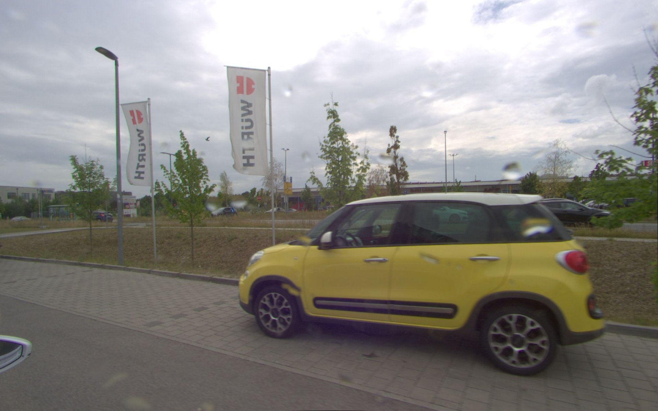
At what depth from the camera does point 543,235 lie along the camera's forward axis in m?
3.61

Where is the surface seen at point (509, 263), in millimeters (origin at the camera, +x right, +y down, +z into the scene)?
(1654, 458, 3099)

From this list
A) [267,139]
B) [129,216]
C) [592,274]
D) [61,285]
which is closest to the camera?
[592,274]

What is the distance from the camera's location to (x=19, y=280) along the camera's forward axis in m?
7.85

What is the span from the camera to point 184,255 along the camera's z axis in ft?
55.8

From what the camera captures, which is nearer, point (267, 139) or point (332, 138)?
point (332, 138)

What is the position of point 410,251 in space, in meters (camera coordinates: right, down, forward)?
(0.83, 0.39, 3.46)

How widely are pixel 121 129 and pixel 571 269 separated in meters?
11.4

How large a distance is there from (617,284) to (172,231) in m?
19.6

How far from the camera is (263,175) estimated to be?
12.8 m

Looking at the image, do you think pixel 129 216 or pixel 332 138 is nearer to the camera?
pixel 332 138

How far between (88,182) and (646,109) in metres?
20.1

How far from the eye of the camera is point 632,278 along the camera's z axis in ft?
30.6

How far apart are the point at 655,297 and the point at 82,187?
21456mm

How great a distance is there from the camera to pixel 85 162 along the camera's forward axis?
657 inches

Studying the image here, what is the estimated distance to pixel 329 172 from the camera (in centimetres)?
1099

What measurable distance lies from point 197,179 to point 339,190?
19.8 ft

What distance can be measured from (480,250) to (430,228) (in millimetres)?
508

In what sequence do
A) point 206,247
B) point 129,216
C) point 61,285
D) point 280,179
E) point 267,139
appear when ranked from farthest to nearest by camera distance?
point 280,179
point 129,216
point 206,247
point 267,139
point 61,285

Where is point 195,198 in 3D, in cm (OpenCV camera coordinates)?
(-552, -53, 1388)

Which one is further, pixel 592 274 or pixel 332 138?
pixel 332 138

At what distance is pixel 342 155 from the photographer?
389 inches

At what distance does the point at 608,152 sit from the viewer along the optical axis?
6.71m
